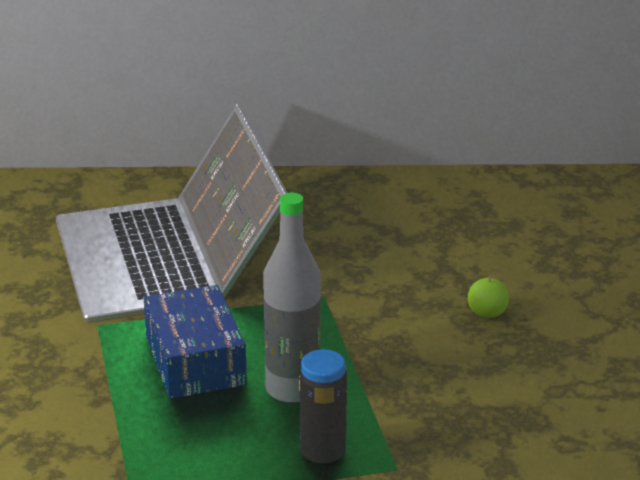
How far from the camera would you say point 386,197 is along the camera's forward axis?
264.0 cm

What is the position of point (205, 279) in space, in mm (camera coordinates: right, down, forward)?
(-175, 60, 2398)

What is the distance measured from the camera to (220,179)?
250.3 cm

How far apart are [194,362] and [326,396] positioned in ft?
0.80

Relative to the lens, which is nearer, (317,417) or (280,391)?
(317,417)

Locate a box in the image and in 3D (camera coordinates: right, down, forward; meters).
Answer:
(195, 341), at (-0.171, 0.139, 2.157)

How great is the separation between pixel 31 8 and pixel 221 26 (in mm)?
312

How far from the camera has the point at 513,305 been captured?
236.3cm

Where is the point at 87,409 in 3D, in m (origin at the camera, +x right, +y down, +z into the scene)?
(-0.317, 0.231, 2.142)

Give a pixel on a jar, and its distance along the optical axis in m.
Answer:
[323, 406], 1.989 m

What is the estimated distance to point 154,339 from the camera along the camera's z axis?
2212mm

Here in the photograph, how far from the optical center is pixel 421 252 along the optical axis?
249.1cm

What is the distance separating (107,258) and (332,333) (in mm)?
397

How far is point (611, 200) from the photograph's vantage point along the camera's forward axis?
8.640 feet

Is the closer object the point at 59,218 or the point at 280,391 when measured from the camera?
the point at 280,391

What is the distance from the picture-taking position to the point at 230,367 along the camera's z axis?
2165 mm

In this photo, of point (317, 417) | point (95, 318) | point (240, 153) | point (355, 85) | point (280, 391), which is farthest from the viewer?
point (355, 85)

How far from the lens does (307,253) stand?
206.6 centimetres

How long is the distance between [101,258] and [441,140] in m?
0.64
